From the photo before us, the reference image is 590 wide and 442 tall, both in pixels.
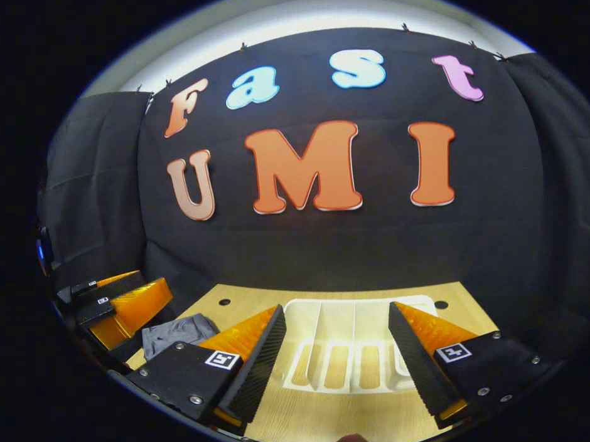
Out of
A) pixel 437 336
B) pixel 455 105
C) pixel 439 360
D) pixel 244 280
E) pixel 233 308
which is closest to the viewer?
pixel 439 360

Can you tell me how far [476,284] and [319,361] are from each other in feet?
2.39

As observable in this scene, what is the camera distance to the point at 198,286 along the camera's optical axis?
37.93 inches

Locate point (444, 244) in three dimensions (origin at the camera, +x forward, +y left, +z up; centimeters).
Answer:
(56.3, -52.0, -9.2)

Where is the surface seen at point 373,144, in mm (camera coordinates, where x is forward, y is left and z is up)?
(530, -224, 263)

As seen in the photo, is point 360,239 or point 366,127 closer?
point 366,127

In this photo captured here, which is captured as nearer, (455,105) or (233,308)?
(455,105)

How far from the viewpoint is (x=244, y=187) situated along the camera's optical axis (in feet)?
2.30

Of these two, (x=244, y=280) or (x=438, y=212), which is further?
(x=244, y=280)

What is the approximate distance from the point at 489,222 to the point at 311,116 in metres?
0.76

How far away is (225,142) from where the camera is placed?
66.8cm

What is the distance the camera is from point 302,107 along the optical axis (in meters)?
0.55

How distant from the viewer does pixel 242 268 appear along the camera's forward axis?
0.83 metres

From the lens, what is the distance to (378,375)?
306mm

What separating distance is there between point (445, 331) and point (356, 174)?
562mm

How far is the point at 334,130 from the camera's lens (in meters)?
0.54

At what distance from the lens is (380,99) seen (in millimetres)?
475

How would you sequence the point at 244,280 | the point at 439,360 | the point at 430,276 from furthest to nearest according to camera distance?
the point at 244,280 → the point at 430,276 → the point at 439,360

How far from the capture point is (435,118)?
43.9cm

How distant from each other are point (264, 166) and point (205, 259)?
0.57 meters

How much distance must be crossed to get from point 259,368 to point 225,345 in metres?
0.03

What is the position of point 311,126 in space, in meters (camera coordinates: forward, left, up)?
(0.564, -0.038, 0.331)

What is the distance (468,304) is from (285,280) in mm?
727
